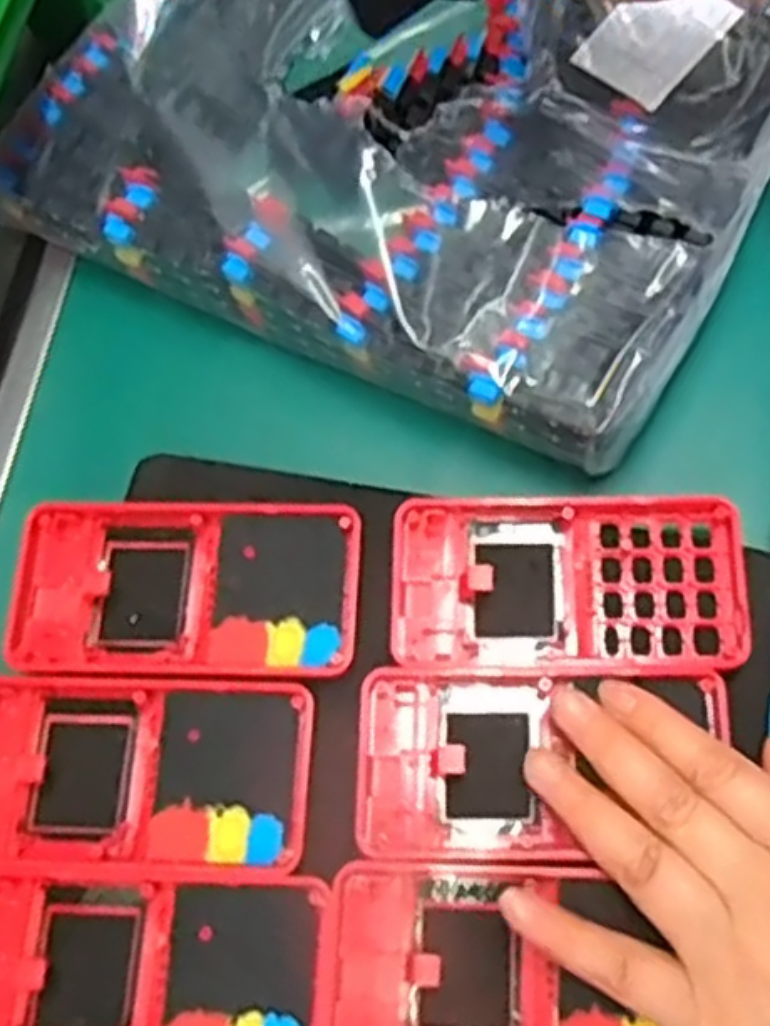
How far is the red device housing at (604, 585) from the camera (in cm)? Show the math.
Opposite edges: (392, 587), (747, 587)
Physical span ≈ 12.6 cm
Apparent span = 747 − 392 = 355 px
Focal length ≈ 1050 px
Distance = focal length × physical span / apparent span = 1050 × 12.6 / 355 = 37.3 cm
